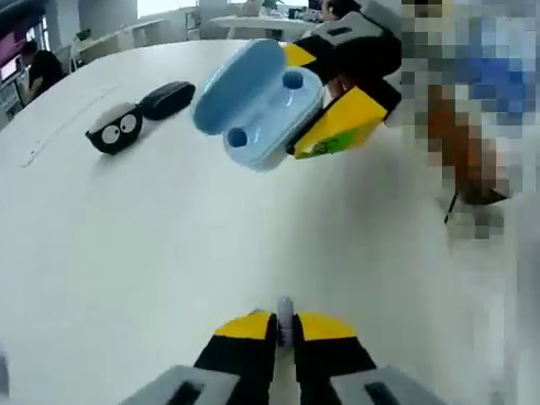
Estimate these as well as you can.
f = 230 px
* **the white worktop at pixel (146, 243) range from camera (cm):** 15.4
* **the spot at pixel (412, 328) range from camera (cm):** 11.8
* **the dark oval case at pixel (166, 99) range from camera (cm):** 26.2
* **the spot at pixel (117, 338) range from camera (cm):** 10.5
* **the spot at pixel (272, 339) range from camera (cm):** 8.7
* **the spot at pixel (273, 73) range from camera (cm):** 8.4
